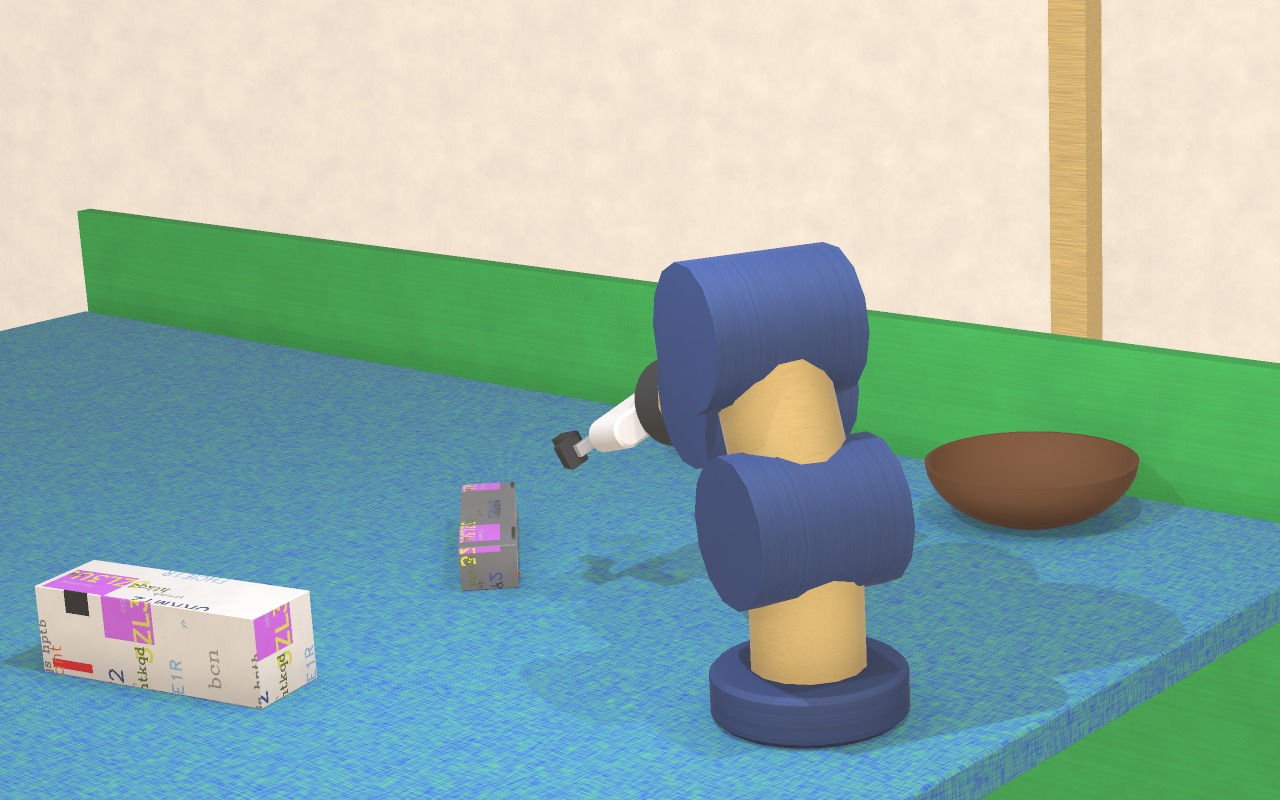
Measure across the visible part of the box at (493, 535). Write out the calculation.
Physical size ≈ 4.6 cm
Edge pixels: (459, 537), (516, 535)
Apparent size = √((516 - 459)² + (537 - 535)²) = 57 px
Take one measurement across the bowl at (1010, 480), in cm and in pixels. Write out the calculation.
Physical size ≈ 16.4 cm
Edge pixels: (930, 480), (1133, 480)
Apparent size = 1133 - 930 = 203 px
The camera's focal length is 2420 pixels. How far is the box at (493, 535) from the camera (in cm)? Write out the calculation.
Distance = focal length × physical size / apparent size = 2420 × 4.6 / 57 = 195.3 cm
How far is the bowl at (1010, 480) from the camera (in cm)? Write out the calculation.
Distance = focal length × physical size / apparent size = 2420 × 16.4 / 203 = 195.5 cm
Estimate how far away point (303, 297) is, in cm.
278.8
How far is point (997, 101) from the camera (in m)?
4.305
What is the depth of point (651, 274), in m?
4.531
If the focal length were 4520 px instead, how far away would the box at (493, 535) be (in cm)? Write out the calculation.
Distance = focal length × physical size / apparent size = 4520 × 4.6 / 57 = 364.8 cm
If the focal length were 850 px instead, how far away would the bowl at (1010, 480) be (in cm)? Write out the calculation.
Distance = focal length × physical size / apparent size = 850 × 16.4 / 203 = 68.7 cm
